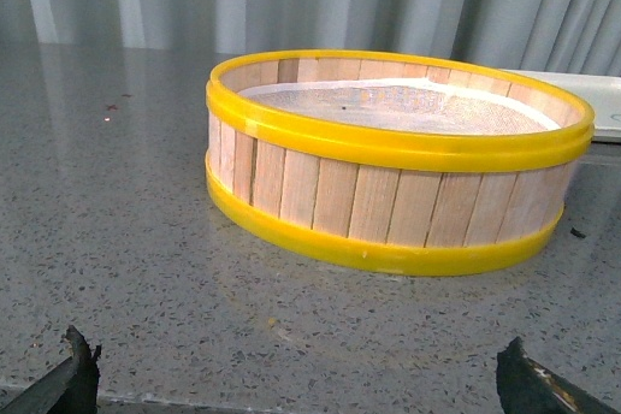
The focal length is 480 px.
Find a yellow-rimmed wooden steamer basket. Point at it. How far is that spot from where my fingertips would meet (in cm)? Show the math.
Where the fingertips would meet: at (292, 367), depth ≈ 10.2 cm
Yellow-rimmed wooden steamer basket: at (350, 193), depth ≈ 21.6 cm
Ahead = object depth - fingertip depth = 21.6 - 10.2 = 11.4 cm
Right of the fingertips ≈ 3.6 cm
Down from the fingertips ≈ -5.4 cm
Total distance = √(ahead² + right² + down²) = √(11.4² + 3.6² + (-5.4)²) = 13.1 cm
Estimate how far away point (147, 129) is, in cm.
40.6
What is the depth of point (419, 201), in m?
0.21
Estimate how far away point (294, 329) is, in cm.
19.6
